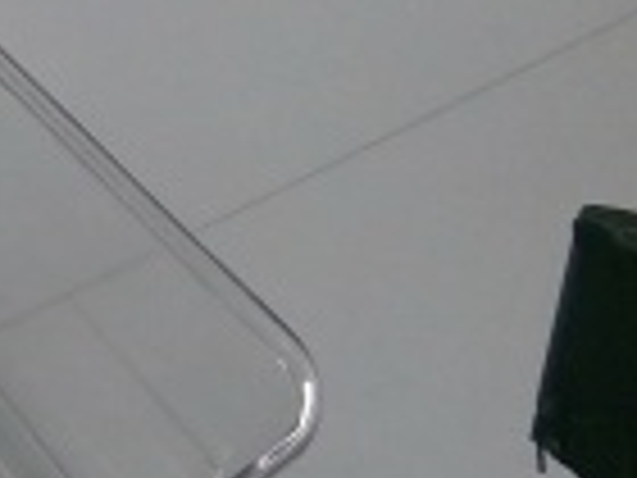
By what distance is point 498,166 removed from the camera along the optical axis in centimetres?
26.1

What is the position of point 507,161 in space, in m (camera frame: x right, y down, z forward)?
(0.044, -0.018, 0.263)

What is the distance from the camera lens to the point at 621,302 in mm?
98

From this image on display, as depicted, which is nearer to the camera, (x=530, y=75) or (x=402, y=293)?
(x=402, y=293)

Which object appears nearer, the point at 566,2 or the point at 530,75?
the point at 530,75

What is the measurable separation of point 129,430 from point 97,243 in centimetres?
4.8

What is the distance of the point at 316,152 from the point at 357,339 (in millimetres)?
58

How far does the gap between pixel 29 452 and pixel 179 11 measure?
14.9 cm

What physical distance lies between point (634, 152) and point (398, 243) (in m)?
0.080

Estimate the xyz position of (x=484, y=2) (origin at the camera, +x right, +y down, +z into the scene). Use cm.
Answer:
(4.6, -6.8, 31.5)

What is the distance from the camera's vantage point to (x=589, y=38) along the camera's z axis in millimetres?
314

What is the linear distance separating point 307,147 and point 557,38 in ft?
0.324

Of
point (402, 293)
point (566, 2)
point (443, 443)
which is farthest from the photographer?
point (566, 2)

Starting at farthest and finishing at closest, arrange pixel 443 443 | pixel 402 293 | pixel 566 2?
pixel 566 2, pixel 402 293, pixel 443 443

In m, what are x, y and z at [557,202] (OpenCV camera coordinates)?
(0.055, -0.008, 0.256)

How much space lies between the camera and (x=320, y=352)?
20.3 centimetres

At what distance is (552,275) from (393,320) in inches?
1.69

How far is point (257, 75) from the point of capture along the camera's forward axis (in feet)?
0.866

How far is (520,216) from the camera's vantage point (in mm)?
249

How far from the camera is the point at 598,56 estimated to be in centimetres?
30.8

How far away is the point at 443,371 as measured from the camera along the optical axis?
208 millimetres

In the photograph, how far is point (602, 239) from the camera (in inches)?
3.93
